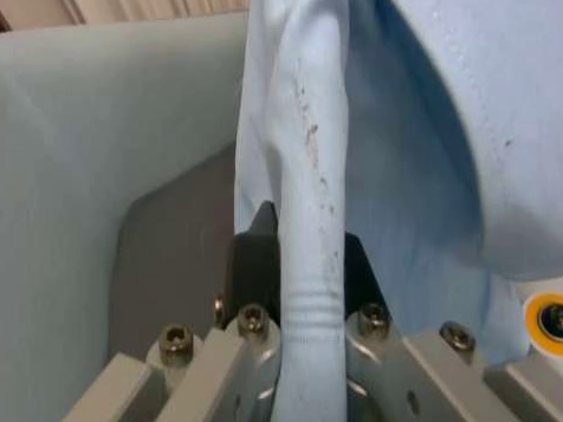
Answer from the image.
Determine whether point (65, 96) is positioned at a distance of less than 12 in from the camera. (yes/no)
no
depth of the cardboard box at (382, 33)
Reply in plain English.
I don't see the cardboard box anywhere in the frame.
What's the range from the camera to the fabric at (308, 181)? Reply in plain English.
It's about 4.1 in away.
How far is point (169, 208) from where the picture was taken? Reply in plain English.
Roughly 32.6 in from the viewpoint.
